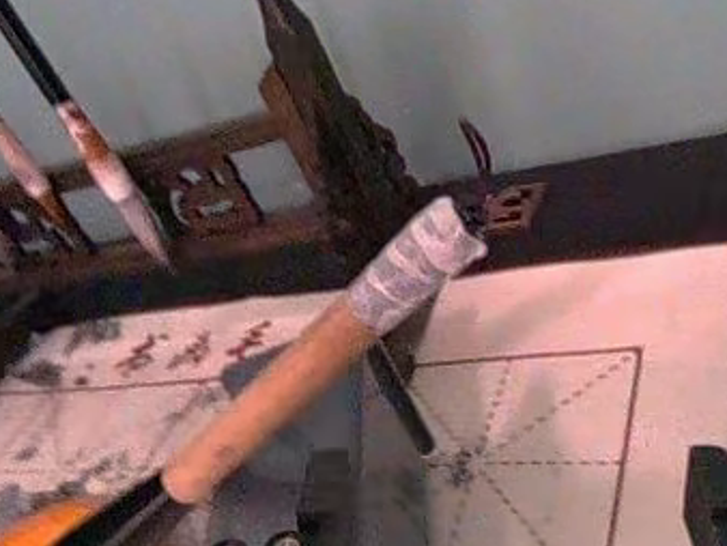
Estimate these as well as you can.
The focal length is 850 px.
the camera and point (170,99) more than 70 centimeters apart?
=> No
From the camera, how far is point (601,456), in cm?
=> 26.4 centimeters
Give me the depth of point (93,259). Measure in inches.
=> 16.1 inches
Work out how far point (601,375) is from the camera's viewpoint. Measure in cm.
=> 29.1 centimeters
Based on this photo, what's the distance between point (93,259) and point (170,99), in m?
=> 0.129 meters
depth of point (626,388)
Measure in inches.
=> 11.1 inches
